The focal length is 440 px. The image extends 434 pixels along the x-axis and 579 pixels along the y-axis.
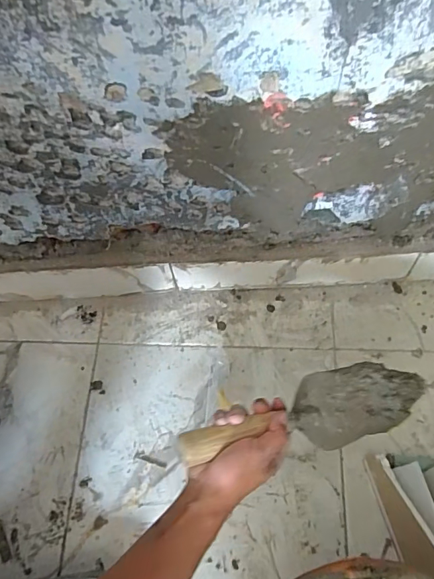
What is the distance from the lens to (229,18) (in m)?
0.419

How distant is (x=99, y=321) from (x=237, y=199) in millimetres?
336

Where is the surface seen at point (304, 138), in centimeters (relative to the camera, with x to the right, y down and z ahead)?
(10.1, -16.7, 53.2)

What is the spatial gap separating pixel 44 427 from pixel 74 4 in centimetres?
55.6

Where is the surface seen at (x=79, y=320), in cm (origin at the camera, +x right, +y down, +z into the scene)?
(-24.1, 6.0, 78.8)

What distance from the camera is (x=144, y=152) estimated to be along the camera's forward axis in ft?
1.784

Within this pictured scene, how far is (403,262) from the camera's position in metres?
0.733

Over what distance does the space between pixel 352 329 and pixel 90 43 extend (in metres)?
0.551

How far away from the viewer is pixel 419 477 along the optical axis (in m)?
0.576

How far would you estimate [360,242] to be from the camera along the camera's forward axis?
2.383ft

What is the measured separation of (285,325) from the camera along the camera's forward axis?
0.762 metres

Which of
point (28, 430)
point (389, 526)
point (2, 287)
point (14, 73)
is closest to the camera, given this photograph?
point (14, 73)

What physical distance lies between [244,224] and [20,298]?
1.404ft

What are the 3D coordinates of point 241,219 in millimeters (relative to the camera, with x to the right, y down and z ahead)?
(36, -95, 657)

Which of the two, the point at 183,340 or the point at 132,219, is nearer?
the point at 132,219

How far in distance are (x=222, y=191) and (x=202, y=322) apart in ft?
0.824

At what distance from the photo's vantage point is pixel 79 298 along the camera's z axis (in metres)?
0.803

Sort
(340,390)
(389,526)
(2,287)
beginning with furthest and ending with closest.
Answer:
(2,287)
(389,526)
(340,390)

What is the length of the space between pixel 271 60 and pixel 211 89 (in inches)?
2.52

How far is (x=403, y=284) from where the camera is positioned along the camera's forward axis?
0.790 m

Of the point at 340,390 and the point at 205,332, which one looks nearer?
the point at 340,390

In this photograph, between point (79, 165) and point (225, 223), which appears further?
point (225, 223)

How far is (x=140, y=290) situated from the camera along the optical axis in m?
0.789
